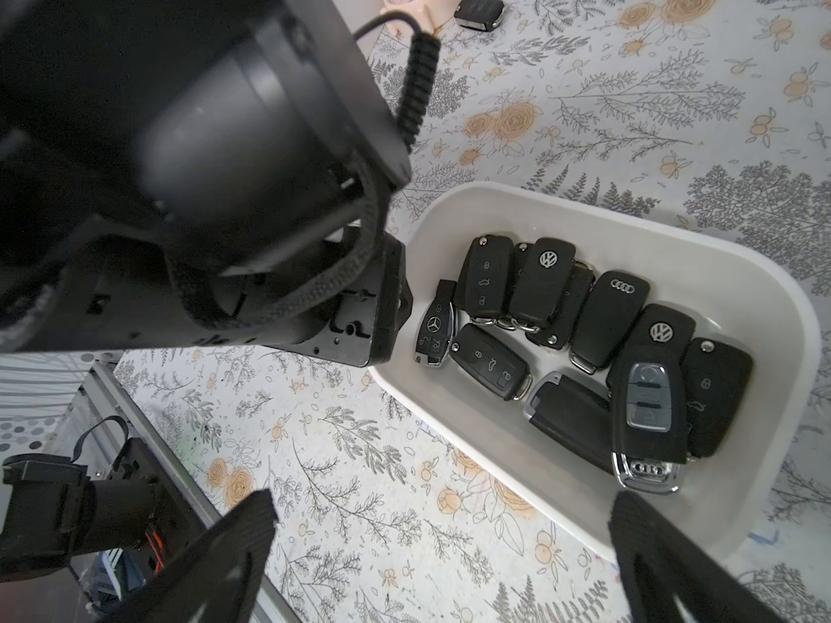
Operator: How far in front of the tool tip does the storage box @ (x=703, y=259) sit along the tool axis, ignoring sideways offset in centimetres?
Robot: Measured along the approach axis, the fingertips are short of the storage box @ (x=703, y=259) by 12.9 centimetres.
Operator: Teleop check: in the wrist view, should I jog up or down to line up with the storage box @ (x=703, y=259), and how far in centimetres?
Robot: The vertical component of the storage box @ (x=703, y=259)'s offset from the gripper axis, in the wrist image, is 2.4 centimetres up.
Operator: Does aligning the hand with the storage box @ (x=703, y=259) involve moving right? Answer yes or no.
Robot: Yes.
